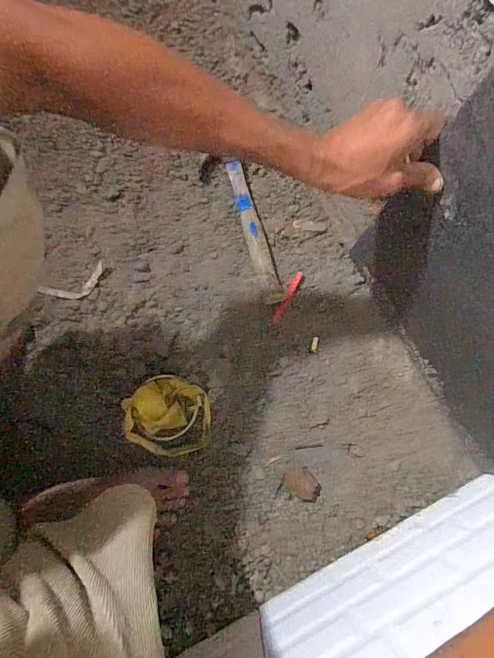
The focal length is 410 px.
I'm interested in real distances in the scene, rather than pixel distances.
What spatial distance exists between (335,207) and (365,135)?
0.334 m

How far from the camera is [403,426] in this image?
64.8 cm

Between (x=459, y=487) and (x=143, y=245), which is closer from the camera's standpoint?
(x=459, y=487)

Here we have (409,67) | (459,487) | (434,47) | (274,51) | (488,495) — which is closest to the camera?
(434,47)

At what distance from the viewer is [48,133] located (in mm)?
763

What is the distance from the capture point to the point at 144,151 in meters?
0.769

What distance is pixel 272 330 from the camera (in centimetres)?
67.6

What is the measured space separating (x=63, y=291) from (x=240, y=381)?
13.42 inches

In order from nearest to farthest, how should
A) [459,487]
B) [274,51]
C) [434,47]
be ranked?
[434,47] < [459,487] < [274,51]

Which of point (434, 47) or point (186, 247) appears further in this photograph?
point (186, 247)

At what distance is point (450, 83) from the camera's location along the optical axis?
384mm

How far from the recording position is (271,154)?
384mm

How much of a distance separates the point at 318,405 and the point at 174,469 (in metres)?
0.245

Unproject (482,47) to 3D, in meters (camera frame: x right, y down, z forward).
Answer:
(0.195, -0.233, 0.340)

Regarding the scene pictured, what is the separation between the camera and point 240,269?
0.707 metres

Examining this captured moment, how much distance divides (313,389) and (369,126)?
399 mm

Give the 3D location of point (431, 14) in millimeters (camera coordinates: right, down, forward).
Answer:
(164, -280, 364)

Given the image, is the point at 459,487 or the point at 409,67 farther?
the point at 459,487

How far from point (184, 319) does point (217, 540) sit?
344mm

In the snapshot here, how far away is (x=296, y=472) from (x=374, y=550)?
0.148m

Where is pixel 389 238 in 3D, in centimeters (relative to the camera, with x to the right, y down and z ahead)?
(20.1, -12.7, 57.8)

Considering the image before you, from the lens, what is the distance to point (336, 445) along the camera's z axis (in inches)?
25.29

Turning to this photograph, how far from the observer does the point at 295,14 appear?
1.887ft
